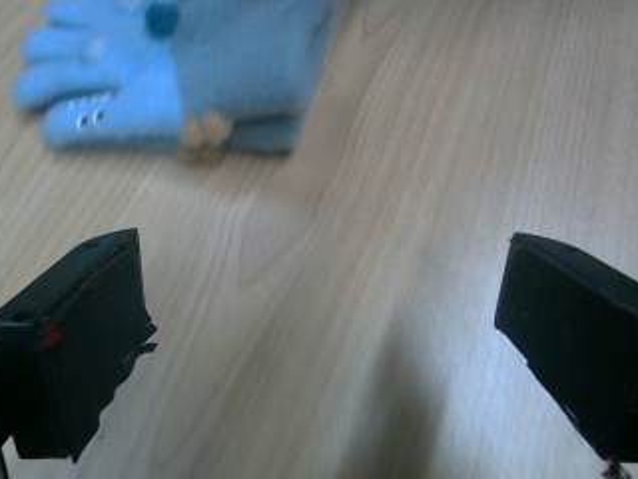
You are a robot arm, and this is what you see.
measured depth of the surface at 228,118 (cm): 14.6
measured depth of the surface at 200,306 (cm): 13.7
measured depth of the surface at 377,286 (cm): 14.2
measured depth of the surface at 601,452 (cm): 7.4
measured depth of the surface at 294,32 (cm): 14.6
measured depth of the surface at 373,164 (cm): 16.4
